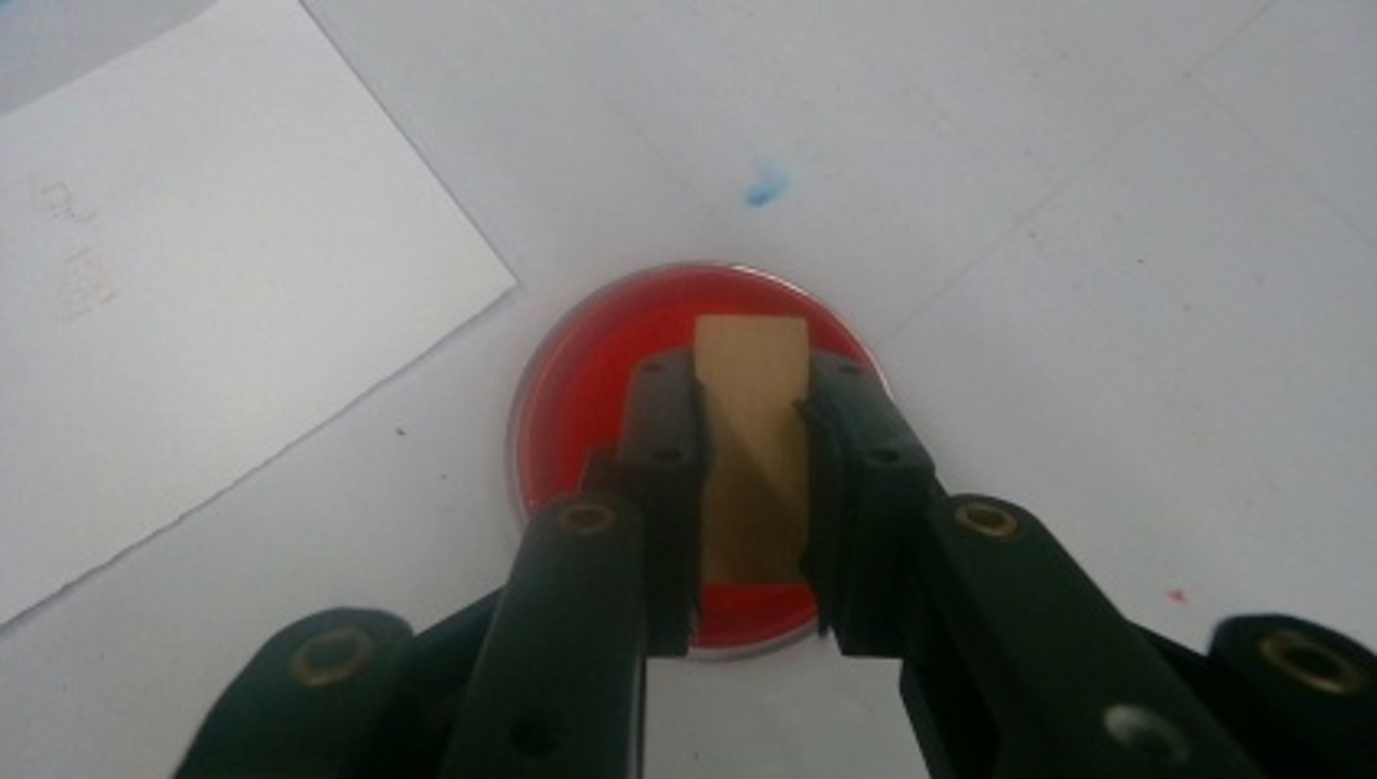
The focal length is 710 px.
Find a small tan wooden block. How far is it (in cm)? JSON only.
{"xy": [748, 348], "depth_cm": 9.6}
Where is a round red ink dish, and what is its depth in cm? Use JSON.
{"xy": [634, 322], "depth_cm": 14.6}
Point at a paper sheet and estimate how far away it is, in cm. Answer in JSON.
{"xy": [245, 258], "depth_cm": 15.4}
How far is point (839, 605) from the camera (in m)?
0.080
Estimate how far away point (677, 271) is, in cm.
14.7
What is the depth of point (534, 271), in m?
0.160
